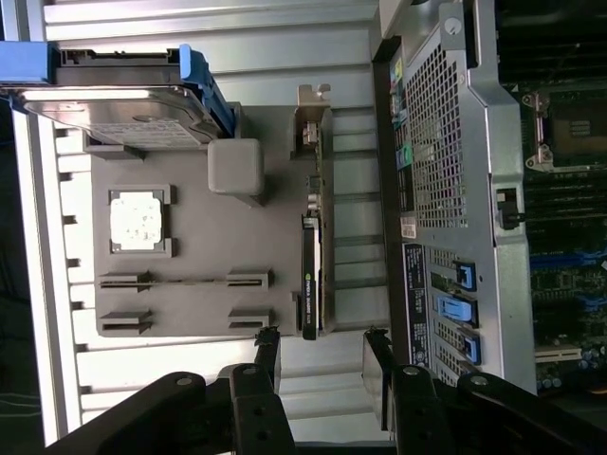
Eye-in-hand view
[request] The square silver processor at (140, 220) — depth in cm? Tell me briefly.
[reply] The square silver processor at (140, 220) has a depth from the camera of 32.0 cm.
[request] For this image, is the camera closer to the grey moulded holder tray at (204, 232) or not, when compared with the white label at (163, 134)? (yes/no)
[reply] No.
[request] Give me the depth of the open grey computer case at (446, 142). Measure in cm. Tell me briefly.
[reply] The distance from the camera to the open grey computer case at (446, 142) is 22.5 cm.
[request] Is the gpu at (314, 256) in excess of 11 cm from the lens? (yes/no)
[reply] Yes.
[request] What is the distance between the surface at (492, 173) and the white label at (163, 134), measured point to point in cm? Tell me briefly.
[reply] distance from the surface at (492, 173) to the white label at (163, 134) is roughly 21.5 cm
[request] What's the camera's distance to the narrow green memory stick at (184, 280) in cm? Tell me briefly.
[reply] The narrow green memory stick at (184, 280) has a depth from the camera of 33.7 cm.
